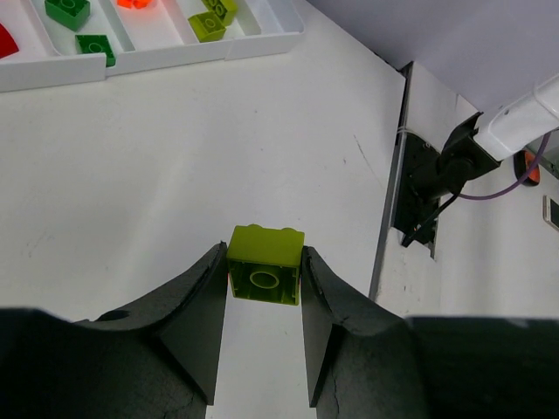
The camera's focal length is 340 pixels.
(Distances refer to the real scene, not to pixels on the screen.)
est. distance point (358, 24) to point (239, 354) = 0.629 m
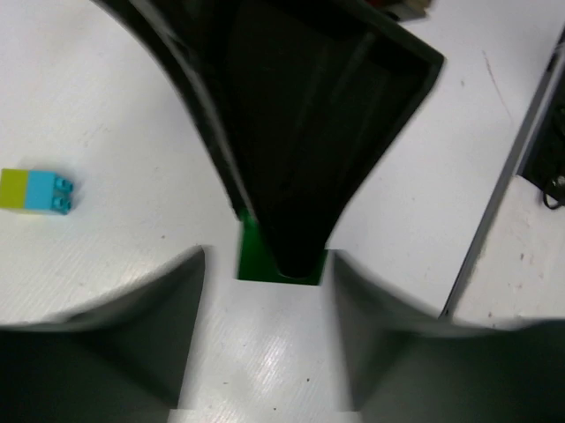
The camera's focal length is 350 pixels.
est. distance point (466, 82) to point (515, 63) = 0.081 m
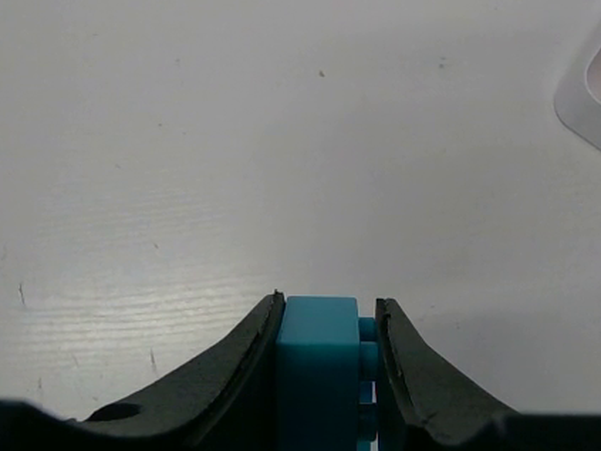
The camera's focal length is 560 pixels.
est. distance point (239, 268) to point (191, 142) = 0.085 m
